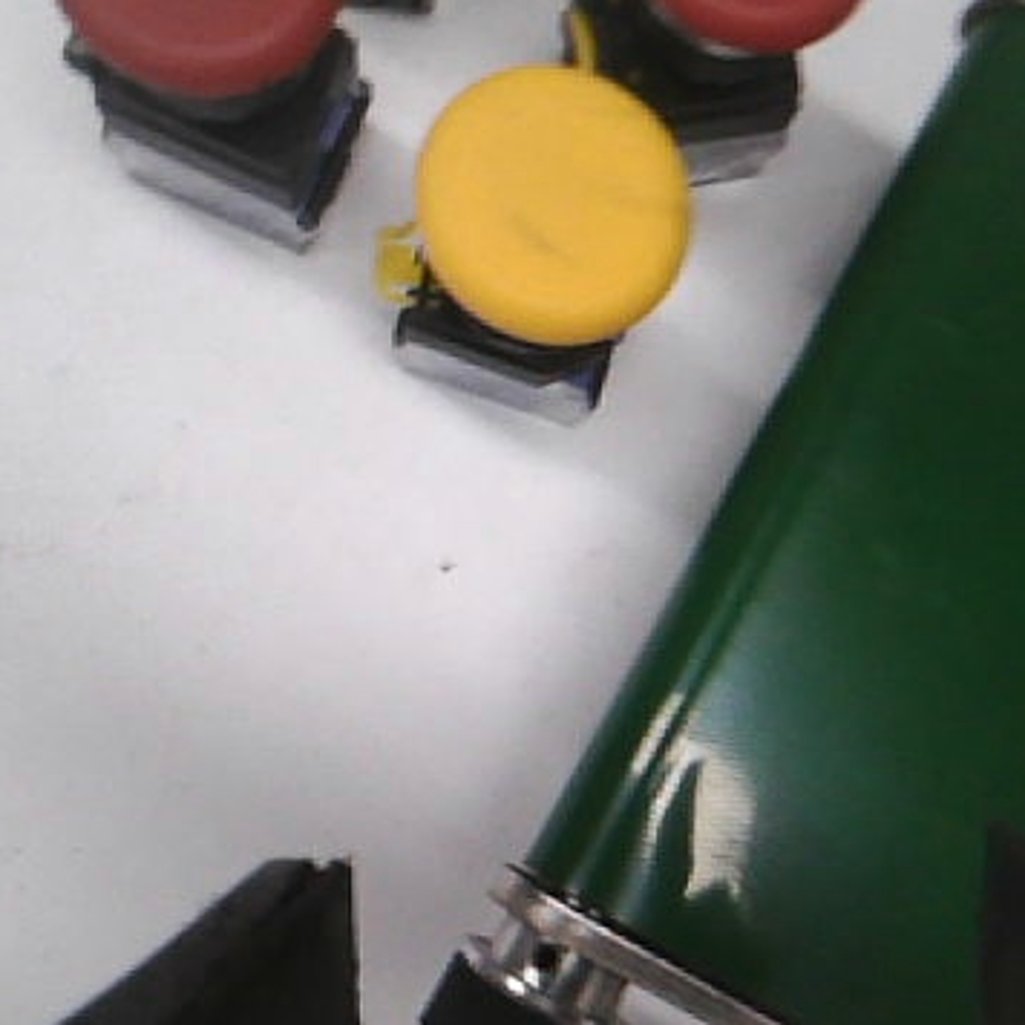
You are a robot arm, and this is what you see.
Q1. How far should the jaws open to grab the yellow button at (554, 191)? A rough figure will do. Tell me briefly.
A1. Maybe 4 cm.

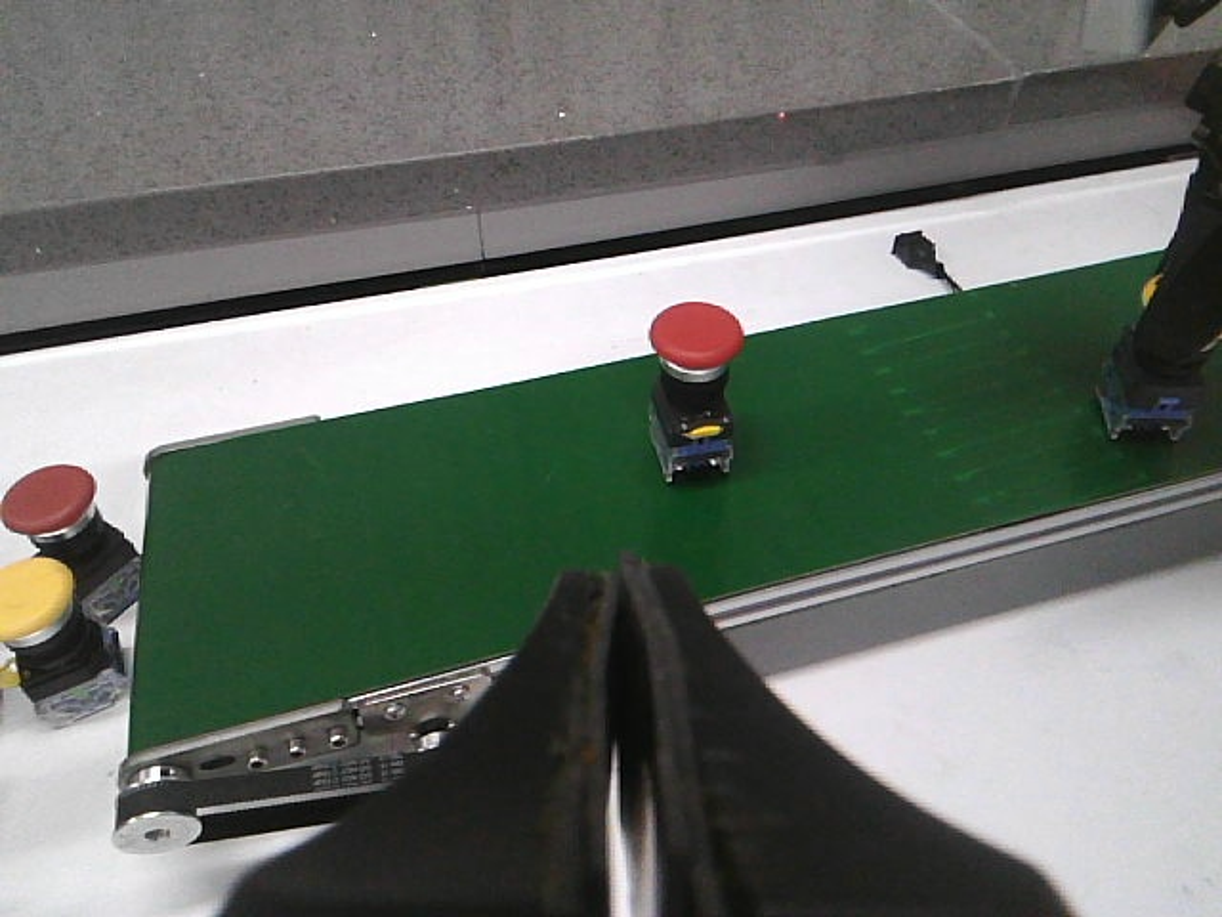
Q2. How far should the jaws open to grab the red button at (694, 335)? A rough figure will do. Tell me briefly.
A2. Maybe 4 cm.

